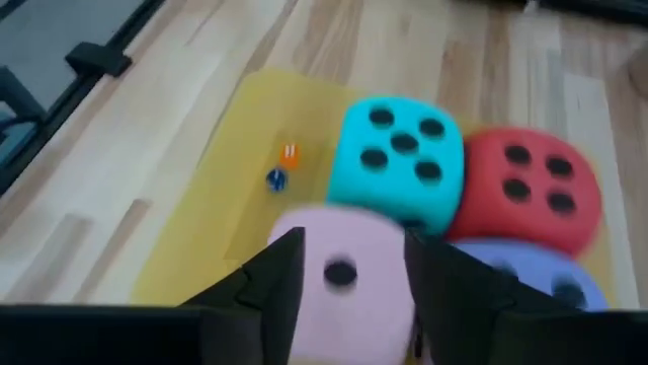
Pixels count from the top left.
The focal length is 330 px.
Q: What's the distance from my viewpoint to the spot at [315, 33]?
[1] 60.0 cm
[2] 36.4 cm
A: [2]
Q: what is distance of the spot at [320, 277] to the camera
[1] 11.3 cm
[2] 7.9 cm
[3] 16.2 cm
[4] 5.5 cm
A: [3]
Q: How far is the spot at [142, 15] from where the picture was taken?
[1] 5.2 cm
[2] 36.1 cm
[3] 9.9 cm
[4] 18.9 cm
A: [2]
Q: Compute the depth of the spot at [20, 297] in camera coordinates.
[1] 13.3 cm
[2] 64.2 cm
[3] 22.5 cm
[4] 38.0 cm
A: [3]
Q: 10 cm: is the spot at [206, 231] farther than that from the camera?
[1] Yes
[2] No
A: [1]
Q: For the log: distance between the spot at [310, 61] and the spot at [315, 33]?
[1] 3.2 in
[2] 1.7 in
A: [2]
